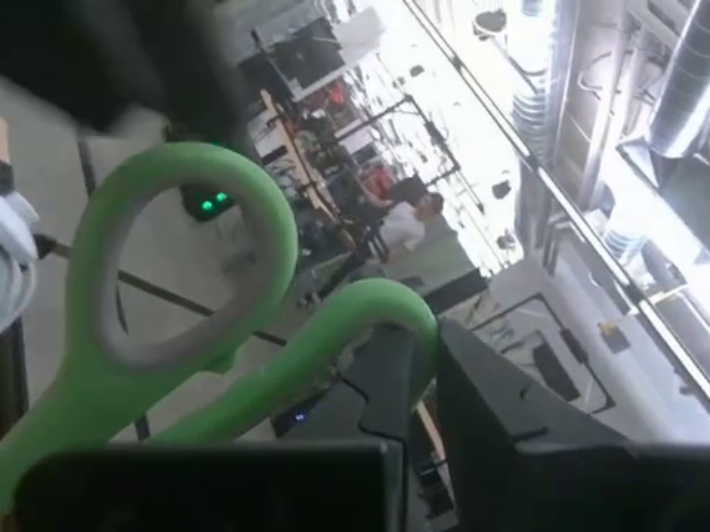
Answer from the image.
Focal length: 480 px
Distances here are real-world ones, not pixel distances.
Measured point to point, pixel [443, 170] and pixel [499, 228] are 2.1 ft apart.
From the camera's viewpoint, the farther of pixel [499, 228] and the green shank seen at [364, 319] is pixel [499, 228].
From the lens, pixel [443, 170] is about 12.3 ft away.
